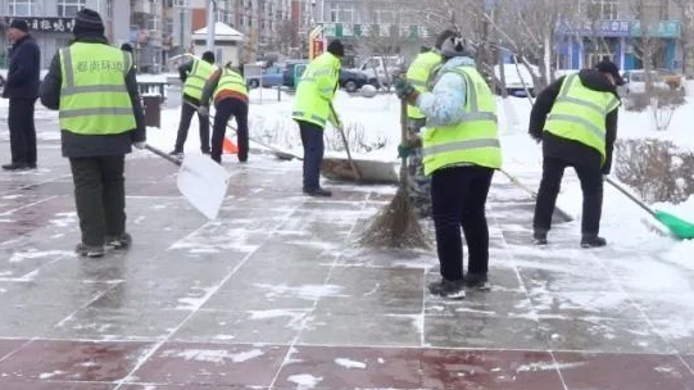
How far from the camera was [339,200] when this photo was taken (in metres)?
10.0

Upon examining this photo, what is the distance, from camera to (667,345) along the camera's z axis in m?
5.04

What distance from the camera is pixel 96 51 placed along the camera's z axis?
7.19 m

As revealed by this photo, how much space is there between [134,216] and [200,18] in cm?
6504

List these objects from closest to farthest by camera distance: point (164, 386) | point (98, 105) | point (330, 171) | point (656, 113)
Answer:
point (164, 386), point (98, 105), point (330, 171), point (656, 113)

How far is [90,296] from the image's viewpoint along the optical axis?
6.00 m

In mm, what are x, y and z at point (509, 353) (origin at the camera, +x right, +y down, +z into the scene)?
(809, 784, 4884)

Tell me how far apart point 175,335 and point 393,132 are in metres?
14.2

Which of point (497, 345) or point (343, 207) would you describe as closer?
point (497, 345)

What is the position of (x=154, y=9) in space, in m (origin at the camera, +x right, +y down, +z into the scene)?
(-14.93, -14.49, 77.62)

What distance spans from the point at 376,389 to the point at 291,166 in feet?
29.1

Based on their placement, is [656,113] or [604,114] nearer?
[604,114]

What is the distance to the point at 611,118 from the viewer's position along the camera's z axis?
7.72 metres

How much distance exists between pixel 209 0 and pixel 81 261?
58.0 feet

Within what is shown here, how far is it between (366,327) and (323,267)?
1.55 m

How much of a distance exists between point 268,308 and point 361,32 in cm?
2626

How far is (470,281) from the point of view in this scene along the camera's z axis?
6176 millimetres

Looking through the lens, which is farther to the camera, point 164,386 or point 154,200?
point 154,200

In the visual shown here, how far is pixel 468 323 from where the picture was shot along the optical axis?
17.8ft

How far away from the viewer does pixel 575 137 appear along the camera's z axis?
293 inches

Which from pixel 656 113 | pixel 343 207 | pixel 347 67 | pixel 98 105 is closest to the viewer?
pixel 98 105

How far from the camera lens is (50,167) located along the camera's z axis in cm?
1274

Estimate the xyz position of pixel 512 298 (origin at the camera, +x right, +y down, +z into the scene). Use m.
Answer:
(1.01, 0.63, 6.00)
